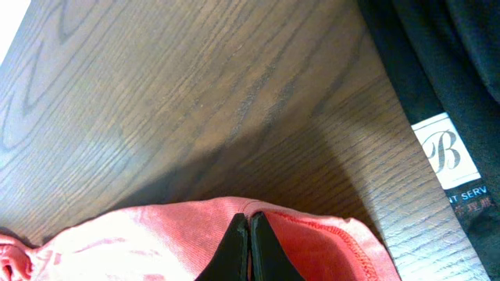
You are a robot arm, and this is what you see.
- Could you estimate how far the small white label at (x=451, y=163) is from the camera? A rough figure will do.
- 13 centimeters.
- Whats the length of the small white label at (x=451, y=163)
A rough figure will do.
- 4 centimeters.
